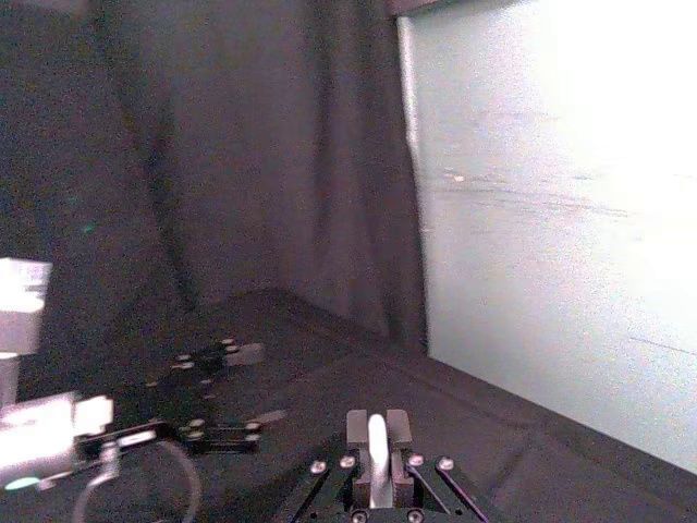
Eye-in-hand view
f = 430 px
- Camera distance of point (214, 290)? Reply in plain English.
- The estimated depth of point (214, 290) from the camera is 32.3 in.
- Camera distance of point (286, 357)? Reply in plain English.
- The estimated depth of point (286, 357) from the camera is 23.9 in.
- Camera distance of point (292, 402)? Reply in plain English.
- The estimated depth of point (292, 402) from the camera is 20.3 in.
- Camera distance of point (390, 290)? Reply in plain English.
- The estimated depth of point (390, 290) from the camera is 36.3 in.
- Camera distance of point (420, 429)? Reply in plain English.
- The estimated depth of point (420, 429) from the camera is 17.7 in.
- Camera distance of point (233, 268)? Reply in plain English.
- The estimated depth of point (233, 268) from the camera is 32.5 in.
